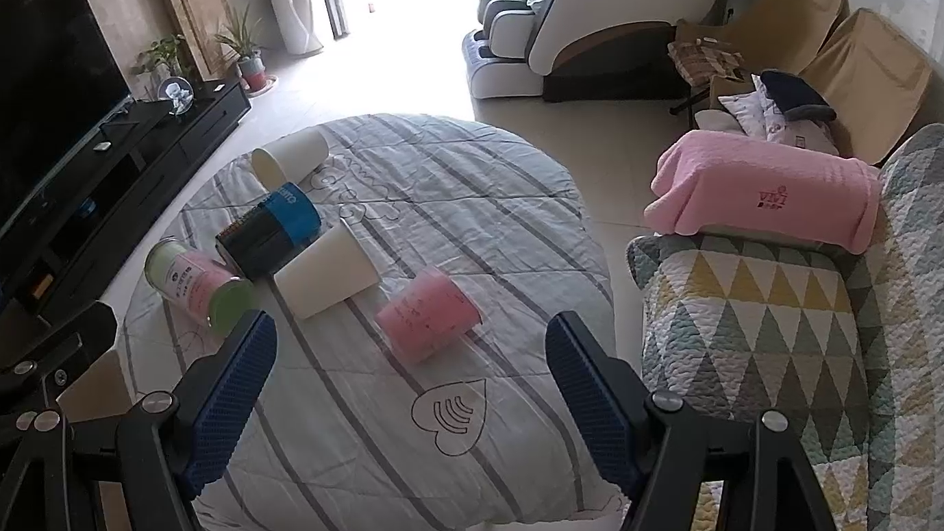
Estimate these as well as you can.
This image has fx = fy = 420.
How far should the jaws open to grab the white cup at [334, 268]? Use a full sentence. The breadth of the white cup at [334, 268] is about 59 mm.
How far should the jaws open to grab the pink cup at [433, 312]? Use a full sentence. The breadth of the pink cup at [433, 312] is about 70 mm.
Using depth, how far is the pink towel at [726, 179] from the black-and-blue cup at [262, 240]? Use a full sentence. The 3D distance between the pink towel at [726, 179] and the black-and-blue cup at [262, 240] comes to 824 mm.
